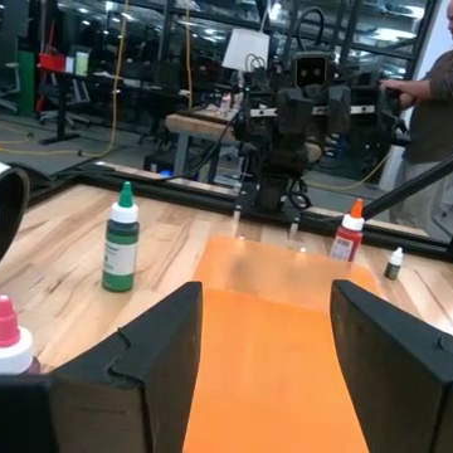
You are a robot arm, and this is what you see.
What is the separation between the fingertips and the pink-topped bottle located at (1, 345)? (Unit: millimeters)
164 millimeters

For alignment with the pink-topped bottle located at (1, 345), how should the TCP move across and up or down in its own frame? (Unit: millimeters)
left 128 millimeters, then down 69 millimeters

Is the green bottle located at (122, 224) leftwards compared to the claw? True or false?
true

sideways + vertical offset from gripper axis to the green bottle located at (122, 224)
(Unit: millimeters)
left 126 millimeters, then down 83 millimeters

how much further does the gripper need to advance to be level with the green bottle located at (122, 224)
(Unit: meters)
0.303 meters

